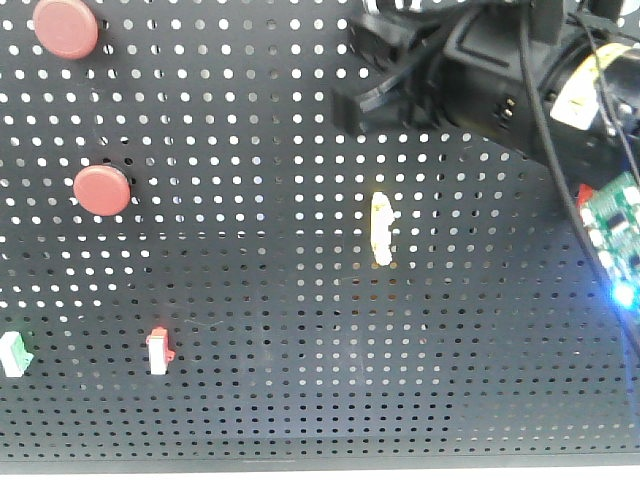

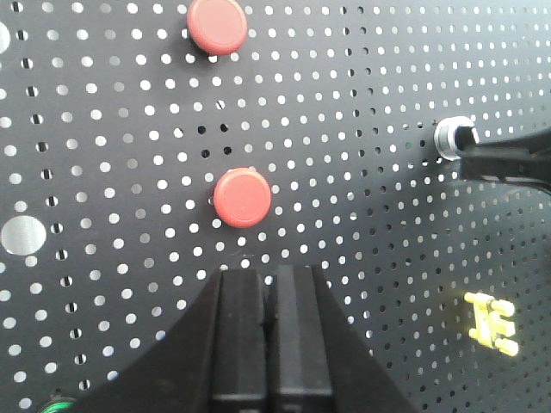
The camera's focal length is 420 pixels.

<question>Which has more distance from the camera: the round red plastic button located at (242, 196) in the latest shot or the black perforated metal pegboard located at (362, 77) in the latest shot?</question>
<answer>That would be the black perforated metal pegboard.</answer>
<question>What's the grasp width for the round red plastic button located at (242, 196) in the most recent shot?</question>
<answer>39 millimetres wide.</answer>
